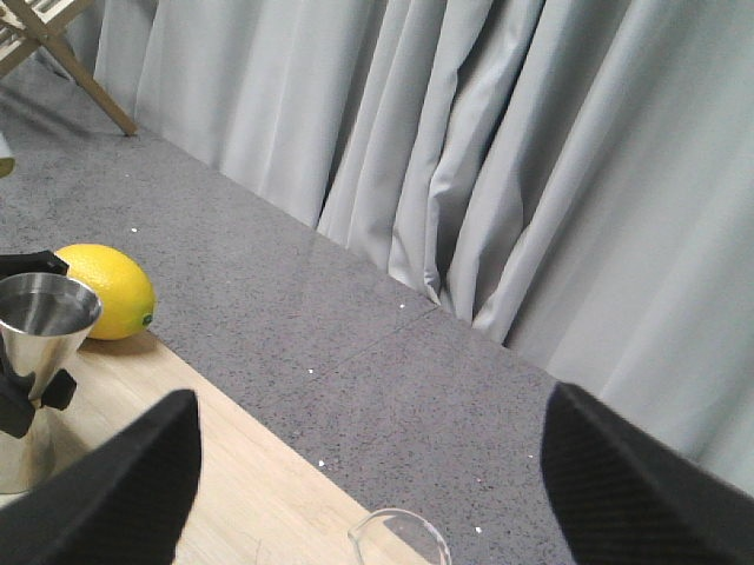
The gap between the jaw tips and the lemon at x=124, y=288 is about 34.0 centimeters.
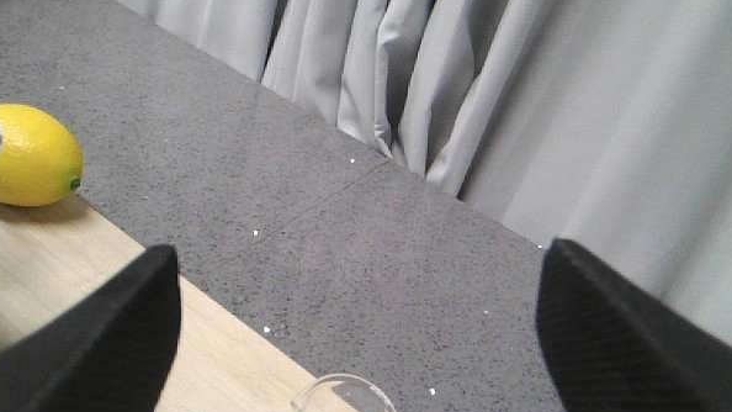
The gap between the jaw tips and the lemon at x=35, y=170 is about 34.6 centimeters.
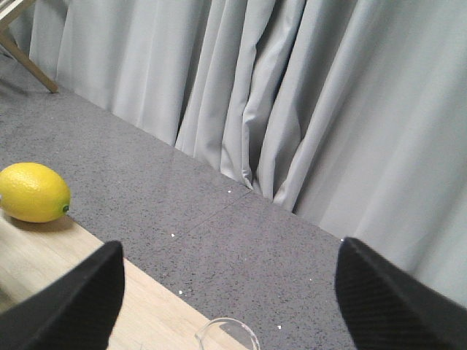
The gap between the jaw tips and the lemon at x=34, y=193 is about 35.0 centimeters.
